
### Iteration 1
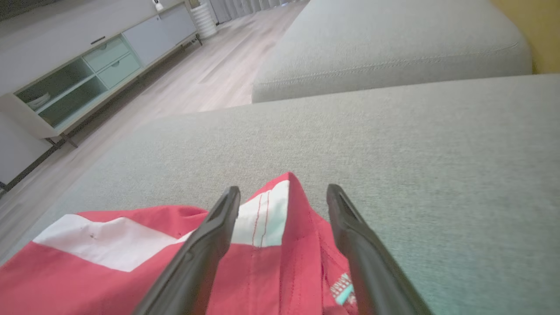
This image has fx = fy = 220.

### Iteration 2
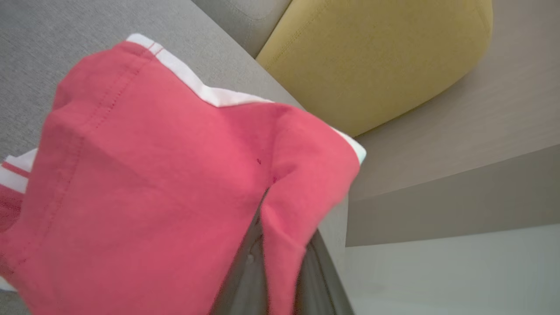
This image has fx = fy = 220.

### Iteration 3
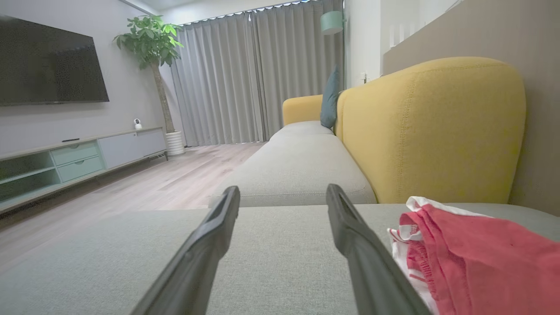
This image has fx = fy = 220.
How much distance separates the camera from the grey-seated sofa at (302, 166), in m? 0.84
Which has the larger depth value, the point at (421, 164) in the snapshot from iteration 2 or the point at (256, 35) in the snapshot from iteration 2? point at (256, 35) in the snapshot from iteration 2
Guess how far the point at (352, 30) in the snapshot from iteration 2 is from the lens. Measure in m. 0.36
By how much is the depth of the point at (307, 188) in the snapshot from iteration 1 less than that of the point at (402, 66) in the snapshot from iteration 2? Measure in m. 0.20
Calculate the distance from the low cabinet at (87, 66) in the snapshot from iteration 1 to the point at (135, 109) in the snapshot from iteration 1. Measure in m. 0.47
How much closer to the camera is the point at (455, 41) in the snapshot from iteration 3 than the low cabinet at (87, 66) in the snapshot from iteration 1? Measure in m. 0.90
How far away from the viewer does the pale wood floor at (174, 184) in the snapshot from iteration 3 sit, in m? 2.01
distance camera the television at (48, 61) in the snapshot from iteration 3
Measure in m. 1.92
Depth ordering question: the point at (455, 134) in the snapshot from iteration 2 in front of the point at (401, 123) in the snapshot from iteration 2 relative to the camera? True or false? True
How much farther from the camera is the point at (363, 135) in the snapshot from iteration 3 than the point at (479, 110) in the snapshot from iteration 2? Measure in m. 0.49
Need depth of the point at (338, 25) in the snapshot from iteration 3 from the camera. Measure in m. 2.80
